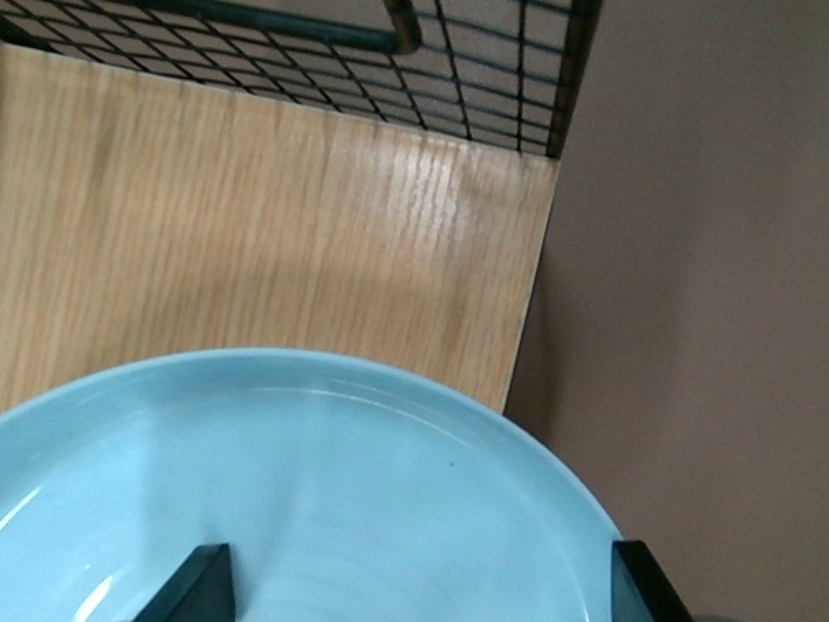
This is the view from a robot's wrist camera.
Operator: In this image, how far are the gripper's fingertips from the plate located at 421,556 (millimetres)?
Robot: 14 mm.
